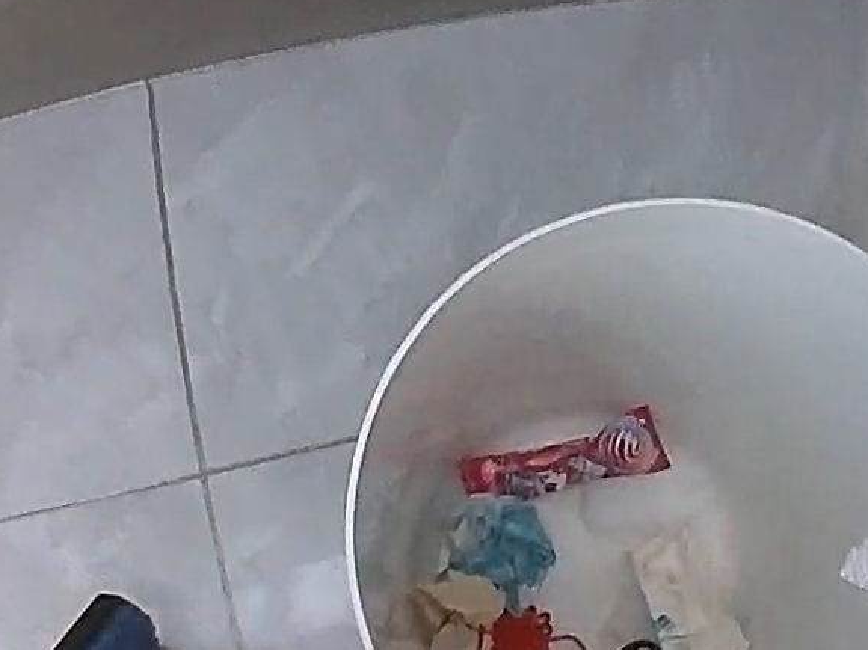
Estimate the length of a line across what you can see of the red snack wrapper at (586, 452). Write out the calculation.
True size ~ 11.8 cm
Endpoints: (462, 484), (658, 435)
Size in the image = sqrt((658 - 462)**2 + (484 - 435)**2) = 202 px
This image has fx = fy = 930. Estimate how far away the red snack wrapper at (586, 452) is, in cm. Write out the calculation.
Distance from the camera = focal length * true size / size in the image = 930 * 11.8 / 202 = 54.3 cm
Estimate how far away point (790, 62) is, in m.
0.674
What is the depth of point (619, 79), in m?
0.649
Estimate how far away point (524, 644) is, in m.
0.516
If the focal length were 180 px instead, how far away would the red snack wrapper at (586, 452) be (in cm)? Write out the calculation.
Distance from the camera = focal length * true size / size in the image = 180 * 11.8 / 202 = 10.5 cm
